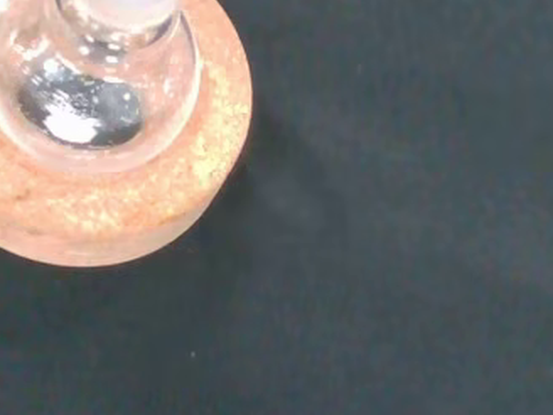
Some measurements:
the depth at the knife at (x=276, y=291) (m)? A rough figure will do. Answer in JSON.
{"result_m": null}

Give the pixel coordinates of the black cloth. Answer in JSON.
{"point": [496, 405]}

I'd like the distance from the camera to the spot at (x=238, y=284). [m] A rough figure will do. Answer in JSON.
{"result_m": 0.27}

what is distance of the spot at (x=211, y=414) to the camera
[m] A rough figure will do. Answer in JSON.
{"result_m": 0.26}

